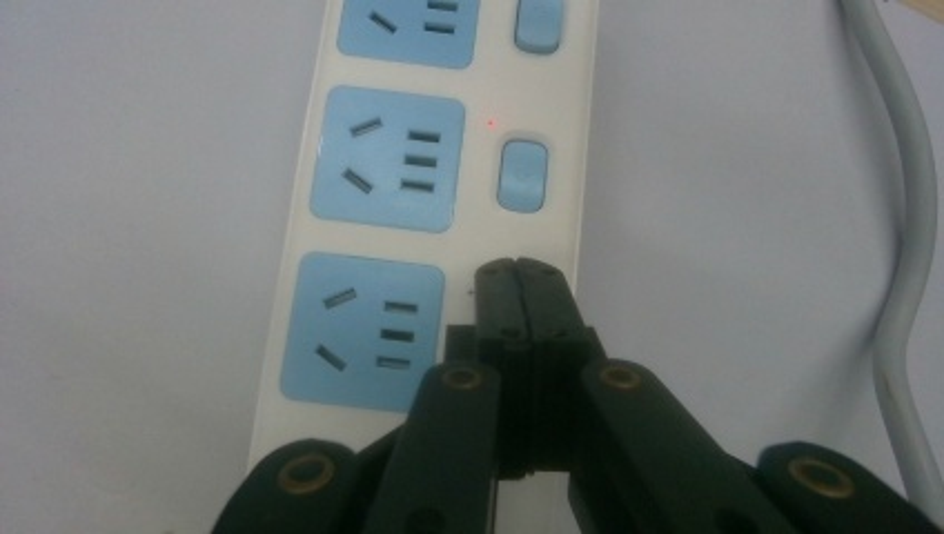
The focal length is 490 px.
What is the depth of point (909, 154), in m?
0.146
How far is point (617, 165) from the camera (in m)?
0.151
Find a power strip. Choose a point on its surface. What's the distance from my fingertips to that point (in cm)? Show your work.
Where the fingertips would meet: pixel (509, 295), depth ≈ 11.2 cm
Power strip: pixel (441, 172), depth ≈ 11.8 cm
Ahead = object depth - fingertip depth = 11.8 - 11.2 = 0.6 cm
Right of the fingertips ≈ -1.6 cm
Down from the fingertips ≈ -2.9 cm
Straight-line distance = √(ahead² + right² + down²) = √(0.6² + (-1.6)² + (-2.9)²) = 3.4 cm
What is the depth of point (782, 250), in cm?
14.9
